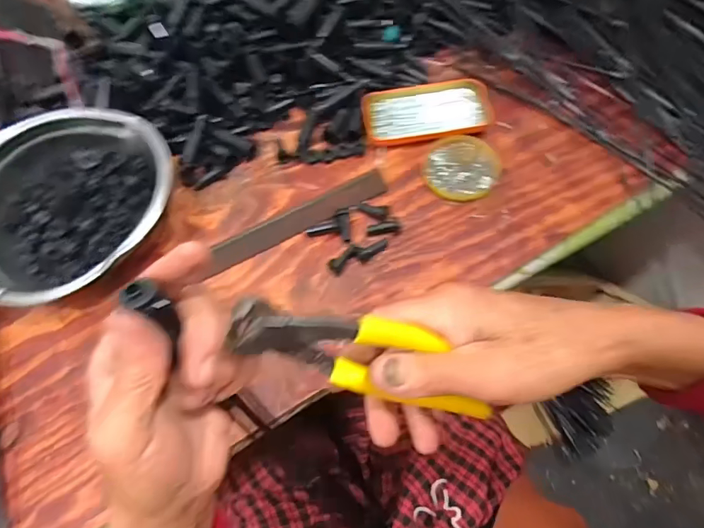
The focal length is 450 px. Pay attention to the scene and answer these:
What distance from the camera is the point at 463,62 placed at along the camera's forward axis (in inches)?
23.27

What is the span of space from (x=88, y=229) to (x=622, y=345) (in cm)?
51.2

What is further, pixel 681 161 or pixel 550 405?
pixel 550 405

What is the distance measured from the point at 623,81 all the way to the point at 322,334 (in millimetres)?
519

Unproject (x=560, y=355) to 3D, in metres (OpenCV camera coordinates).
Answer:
(0.098, 0.043, 0.209)

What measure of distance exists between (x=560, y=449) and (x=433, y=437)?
97.7cm

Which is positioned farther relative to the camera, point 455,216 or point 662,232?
point 662,232

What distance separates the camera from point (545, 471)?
1.04m

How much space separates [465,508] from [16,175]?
58.9 centimetres

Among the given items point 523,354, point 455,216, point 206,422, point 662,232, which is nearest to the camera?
point 523,354

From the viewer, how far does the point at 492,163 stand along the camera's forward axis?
0.52 meters

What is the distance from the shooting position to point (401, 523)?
1.597ft

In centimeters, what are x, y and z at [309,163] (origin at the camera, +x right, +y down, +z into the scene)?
(-4.9, -11.8, 53.9)

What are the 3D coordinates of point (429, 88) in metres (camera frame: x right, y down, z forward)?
(0.098, -0.220, 0.565)

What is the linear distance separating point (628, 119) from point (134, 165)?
0.59 metres

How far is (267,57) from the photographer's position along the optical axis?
58.7cm

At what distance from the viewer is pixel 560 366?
209mm

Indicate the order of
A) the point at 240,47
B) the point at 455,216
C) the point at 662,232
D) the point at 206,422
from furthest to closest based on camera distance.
the point at 662,232
the point at 240,47
the point at 455,216
the point at 206,422

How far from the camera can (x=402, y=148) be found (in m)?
0.54

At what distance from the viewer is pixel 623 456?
1.04 meters

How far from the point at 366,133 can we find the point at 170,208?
24.9 cm

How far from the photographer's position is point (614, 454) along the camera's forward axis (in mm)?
1062

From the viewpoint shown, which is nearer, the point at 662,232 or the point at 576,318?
the point at 576,318
